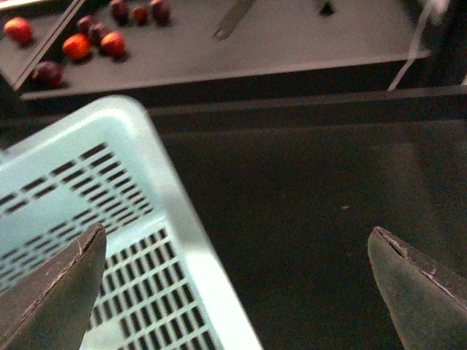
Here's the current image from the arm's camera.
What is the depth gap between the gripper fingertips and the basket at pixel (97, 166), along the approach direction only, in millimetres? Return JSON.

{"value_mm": 178}

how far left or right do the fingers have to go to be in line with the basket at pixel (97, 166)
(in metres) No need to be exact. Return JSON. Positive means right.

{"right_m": -0.11}

